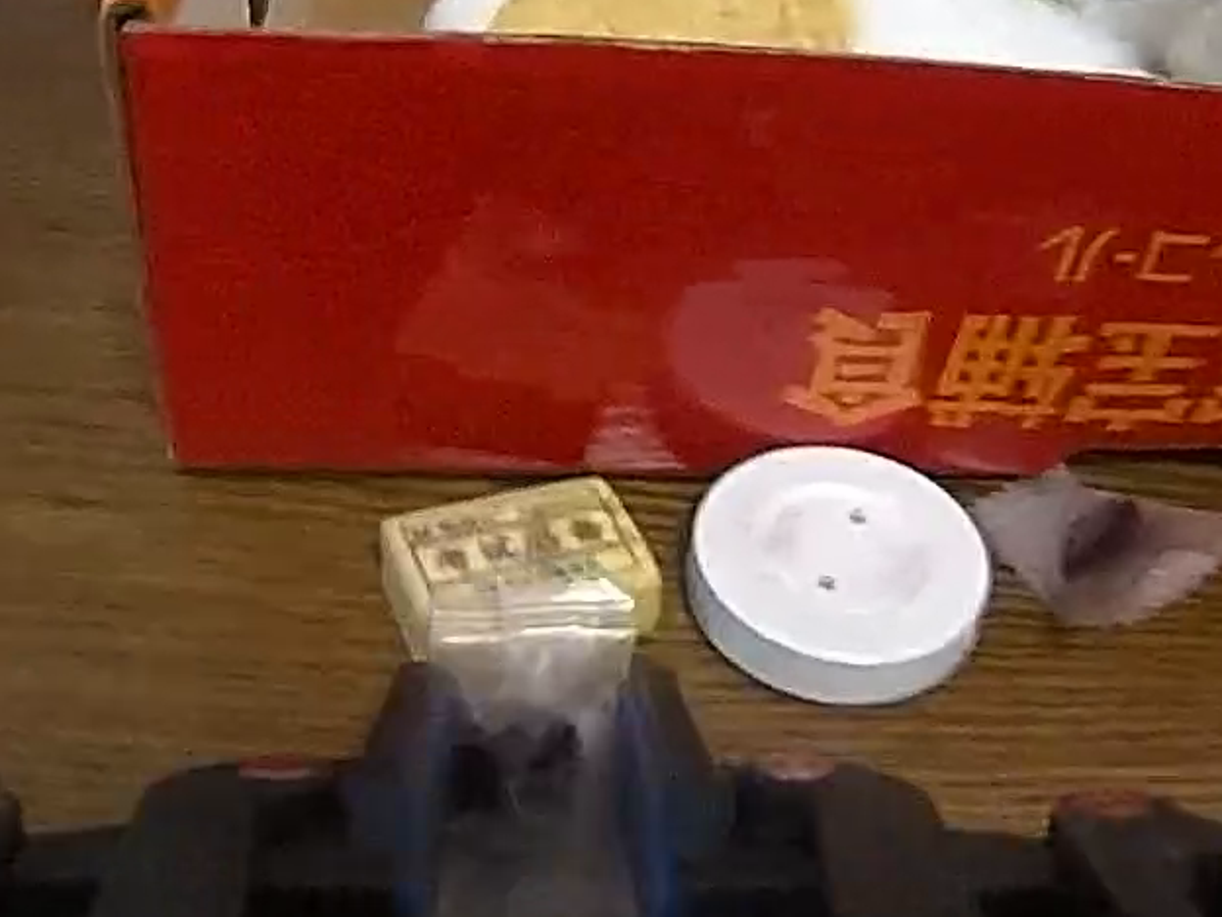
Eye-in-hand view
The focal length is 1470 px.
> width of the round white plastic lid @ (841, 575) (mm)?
40
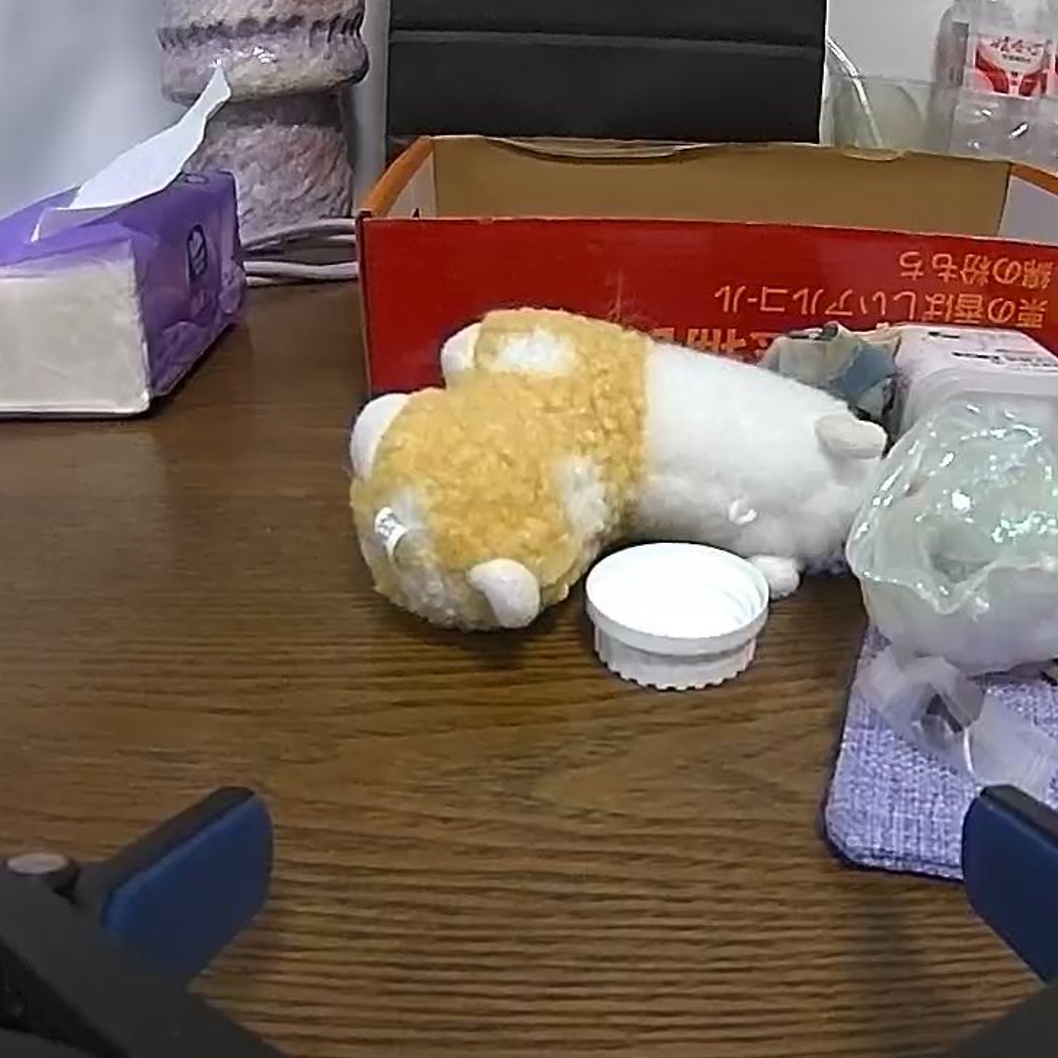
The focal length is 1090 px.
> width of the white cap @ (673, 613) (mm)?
40
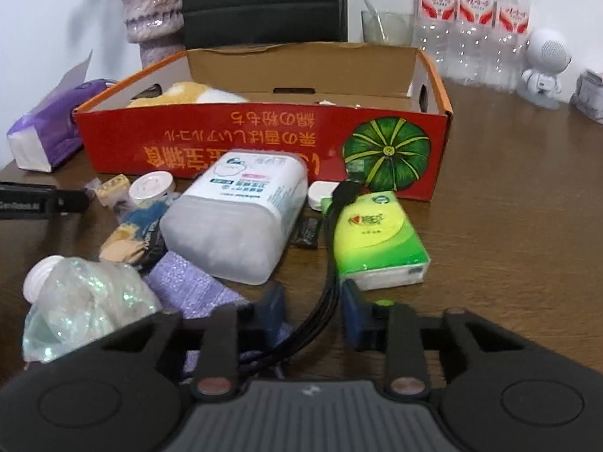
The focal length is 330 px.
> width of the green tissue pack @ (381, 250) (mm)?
49
